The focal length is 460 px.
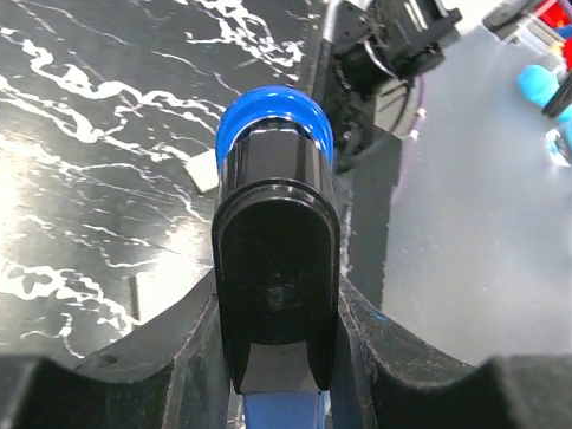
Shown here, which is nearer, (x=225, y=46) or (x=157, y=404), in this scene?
(x=157, y=404)

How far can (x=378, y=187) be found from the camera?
1.722ft

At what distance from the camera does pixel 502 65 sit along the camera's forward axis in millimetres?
725

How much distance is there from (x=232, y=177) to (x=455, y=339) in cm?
49.8

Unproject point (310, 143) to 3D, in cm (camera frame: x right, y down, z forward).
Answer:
(0.6, -1.6, 10.7)

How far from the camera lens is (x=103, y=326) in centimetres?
34.8

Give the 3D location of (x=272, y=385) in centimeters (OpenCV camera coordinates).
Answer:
(-0.3, 4.4, 11.7)

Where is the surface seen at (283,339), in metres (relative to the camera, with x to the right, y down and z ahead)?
(-0.001, 0.030, 0.109)

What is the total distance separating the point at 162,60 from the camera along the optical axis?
0.431m

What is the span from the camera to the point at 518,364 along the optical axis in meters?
0.033

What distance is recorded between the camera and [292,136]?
106mm

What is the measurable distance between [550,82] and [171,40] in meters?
0.576

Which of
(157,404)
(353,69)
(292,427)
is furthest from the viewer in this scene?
(353,69)

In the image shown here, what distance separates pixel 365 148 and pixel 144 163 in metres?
0.243

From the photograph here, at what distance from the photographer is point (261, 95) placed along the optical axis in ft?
0.454

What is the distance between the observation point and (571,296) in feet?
2.177

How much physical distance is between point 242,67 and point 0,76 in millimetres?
217

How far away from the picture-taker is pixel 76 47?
0.393 m

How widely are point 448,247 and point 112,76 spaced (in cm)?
41.3

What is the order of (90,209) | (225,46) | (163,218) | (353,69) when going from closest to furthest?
(90,209)
(163,218)
(225,46)
(353,69)

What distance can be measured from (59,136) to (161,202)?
0.311 feet

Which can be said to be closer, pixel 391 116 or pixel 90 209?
pixel 90 209

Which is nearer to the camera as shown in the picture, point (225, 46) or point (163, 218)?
point (163, 218)
